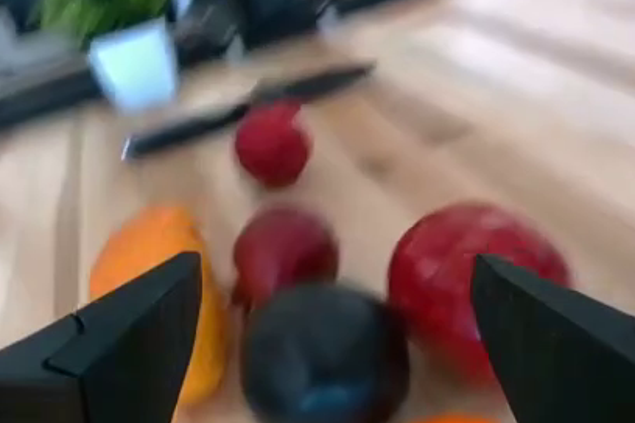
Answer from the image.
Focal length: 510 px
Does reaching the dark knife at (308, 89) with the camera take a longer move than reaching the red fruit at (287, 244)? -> yes
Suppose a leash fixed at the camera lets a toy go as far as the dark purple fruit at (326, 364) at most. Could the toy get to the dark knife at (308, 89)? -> no
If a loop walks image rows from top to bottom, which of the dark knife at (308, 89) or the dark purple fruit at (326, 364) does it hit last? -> the dark purple fruit
